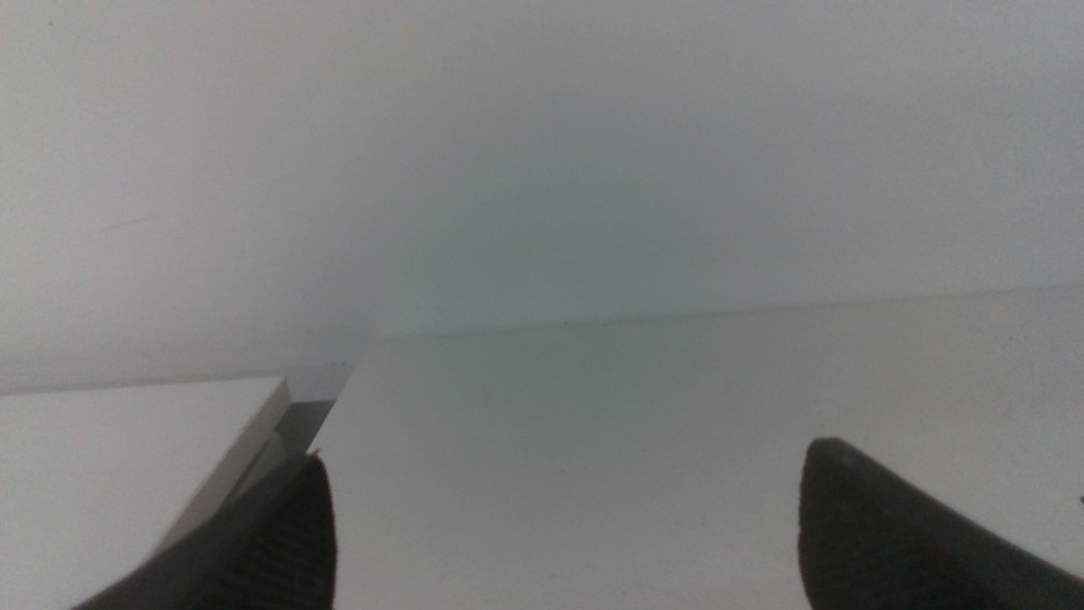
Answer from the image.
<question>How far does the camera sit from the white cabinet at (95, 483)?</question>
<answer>Around 510 millimeters</answer>
